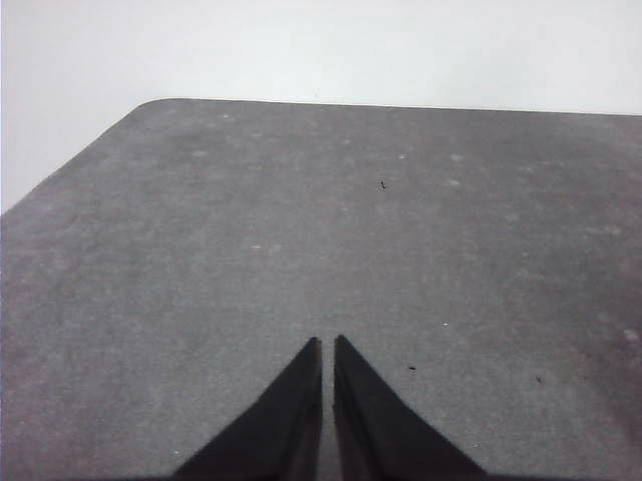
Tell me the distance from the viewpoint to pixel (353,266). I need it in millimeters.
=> 357 mm
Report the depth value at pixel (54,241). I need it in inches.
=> 15 in
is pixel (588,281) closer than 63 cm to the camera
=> yes
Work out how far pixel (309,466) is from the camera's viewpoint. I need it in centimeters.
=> 10 cm
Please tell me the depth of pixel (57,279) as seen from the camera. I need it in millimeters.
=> 334 mm
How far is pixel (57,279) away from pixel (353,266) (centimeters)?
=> 22 cm
